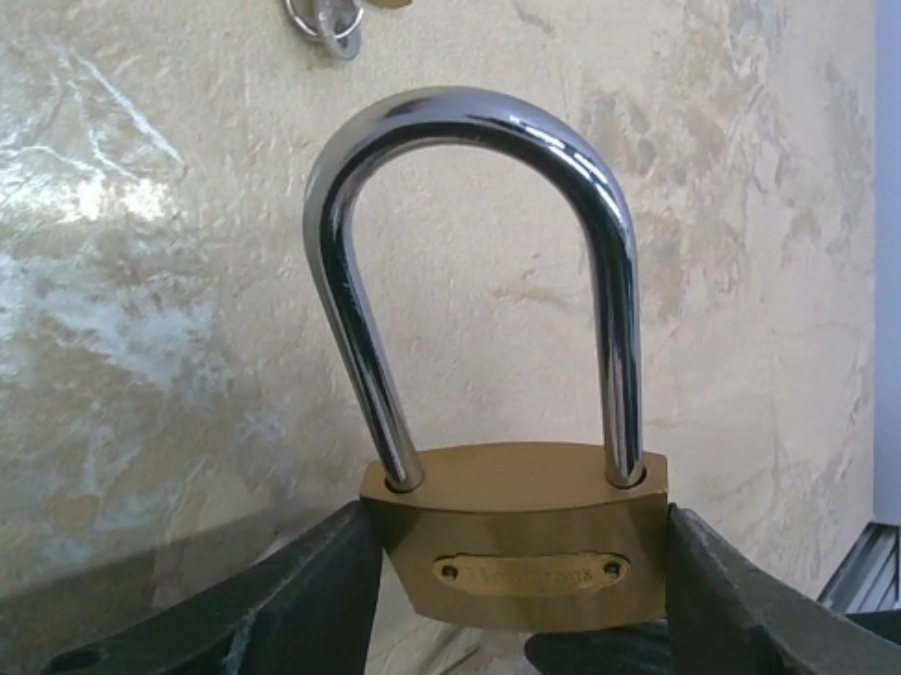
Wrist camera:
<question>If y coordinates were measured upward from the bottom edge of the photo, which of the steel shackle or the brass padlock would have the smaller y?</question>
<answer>the brass padlock</answer>
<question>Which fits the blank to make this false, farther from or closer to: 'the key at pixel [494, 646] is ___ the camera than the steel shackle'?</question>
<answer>closer to</answer>
